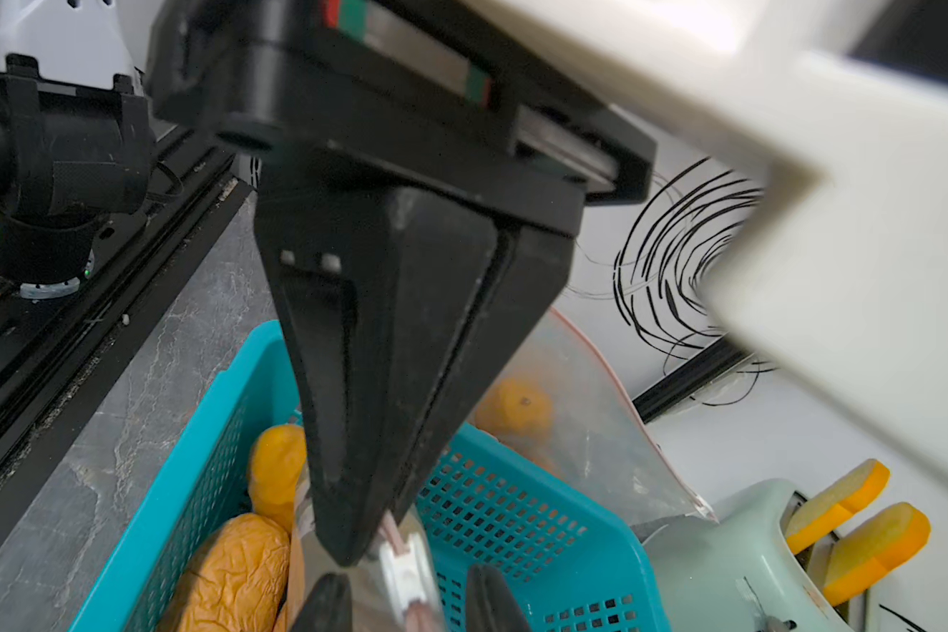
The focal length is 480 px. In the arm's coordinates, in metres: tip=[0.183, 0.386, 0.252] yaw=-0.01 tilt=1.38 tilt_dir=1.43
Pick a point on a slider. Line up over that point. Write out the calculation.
Slider: at (406, 575)
Where the gripper would land: (410, 591)
Error right in the picture ≈ -0.005 m
Error up in the picture ≈ 0.000 m
Picture right, in the arm's axes = (cos(yaw), sin(yaw)) = (cos(-0.01), sin(-0.01)) = (1.000, -0.010)
Picture up, in the arm's axes = (-sin(yaw), cos(yaw)) = (0.010, 1.000)
Move = error right × picture right + error up × picture up = -0.005 × (1.000, -0.010) + 0.000 × (0.010, 1.000) = (-0.005, 0.000) m
New position = tip + move = (0.183, 0.386) + (-0.005, 0.000) = (0.178, 0.386) m
Length of the move = √((-0.005)² + 0.000²) = 0.005 m
Lined up before the move (within 0.02 m)? 0.005 < 0.02, so yes
